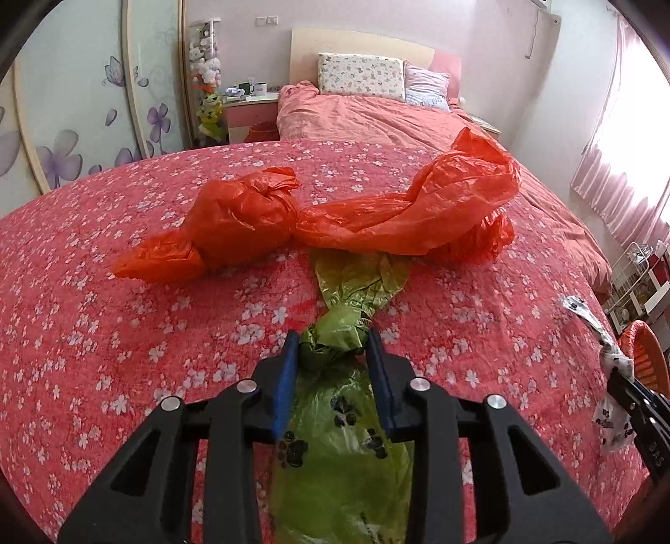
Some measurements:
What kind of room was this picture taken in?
A bedroom

Work out which of the nightstand at (251, 113) and the green paw-print bag at (347, 456) is closer to the camera.
the green paw-print bag

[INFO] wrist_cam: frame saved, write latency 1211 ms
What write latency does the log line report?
1211 ms

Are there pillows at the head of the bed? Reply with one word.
Yes

What's the 3D distance the green paw-print bag at (347, 456) to the spot at (391, 229)? A rough figure will do.
0.12 meters

Estimate the camera's range to the spot at (379, 455). A rough figure will do.
0.09 meters

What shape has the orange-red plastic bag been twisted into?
It is stretched into a long, crumpled strip with puffed-out ends and a narrow, pinched part between them.

